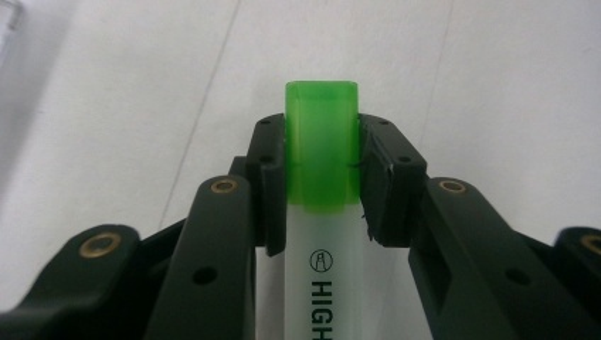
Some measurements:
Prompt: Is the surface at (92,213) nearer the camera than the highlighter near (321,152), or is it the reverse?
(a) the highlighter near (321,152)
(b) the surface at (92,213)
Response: a

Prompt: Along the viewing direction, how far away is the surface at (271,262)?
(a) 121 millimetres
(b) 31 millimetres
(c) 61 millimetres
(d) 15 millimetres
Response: a

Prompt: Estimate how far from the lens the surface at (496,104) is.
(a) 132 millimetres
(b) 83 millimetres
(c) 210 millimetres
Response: a

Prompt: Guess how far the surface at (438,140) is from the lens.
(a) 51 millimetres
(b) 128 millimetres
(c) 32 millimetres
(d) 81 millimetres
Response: b

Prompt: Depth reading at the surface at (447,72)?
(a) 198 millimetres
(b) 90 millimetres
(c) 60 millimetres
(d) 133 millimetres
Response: d

